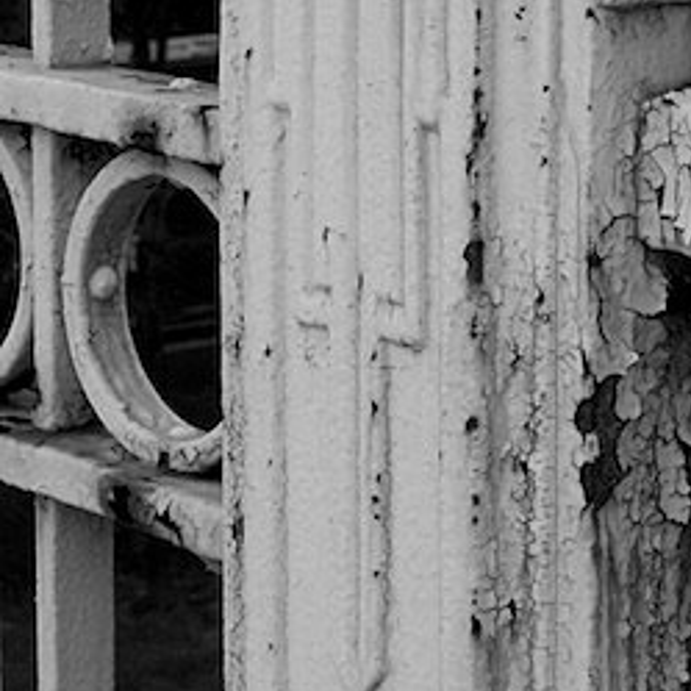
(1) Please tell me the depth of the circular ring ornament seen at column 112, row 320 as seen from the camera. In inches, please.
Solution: about 58.3 in
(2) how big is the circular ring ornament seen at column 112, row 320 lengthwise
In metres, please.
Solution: about 0.134 m
